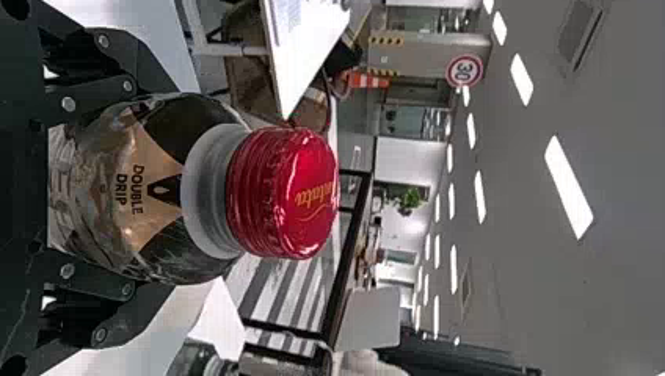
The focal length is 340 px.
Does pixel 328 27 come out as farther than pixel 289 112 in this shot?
Yes

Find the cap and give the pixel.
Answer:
(290, 191)

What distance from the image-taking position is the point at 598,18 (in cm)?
308.1

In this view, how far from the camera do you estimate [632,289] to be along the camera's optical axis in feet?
7.429

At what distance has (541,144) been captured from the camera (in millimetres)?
4072

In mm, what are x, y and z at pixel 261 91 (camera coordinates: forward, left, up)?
(1523, 323, 428)

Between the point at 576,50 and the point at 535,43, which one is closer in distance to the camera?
the point at 576,50

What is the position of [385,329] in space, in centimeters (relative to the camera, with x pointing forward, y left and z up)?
(126.7, -19.5, -53.7)

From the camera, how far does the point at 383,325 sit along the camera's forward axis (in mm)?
1288

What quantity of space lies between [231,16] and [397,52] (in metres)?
7.401

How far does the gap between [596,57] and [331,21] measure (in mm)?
2869

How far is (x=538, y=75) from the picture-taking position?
4428 millimetres

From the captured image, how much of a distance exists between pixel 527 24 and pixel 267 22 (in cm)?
561.7

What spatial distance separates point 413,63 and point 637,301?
6899 mm

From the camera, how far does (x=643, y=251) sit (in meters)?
2.217

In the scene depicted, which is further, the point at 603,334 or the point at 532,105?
the point at 532,105

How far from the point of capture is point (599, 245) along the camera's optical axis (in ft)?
8.796

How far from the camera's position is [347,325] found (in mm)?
1376
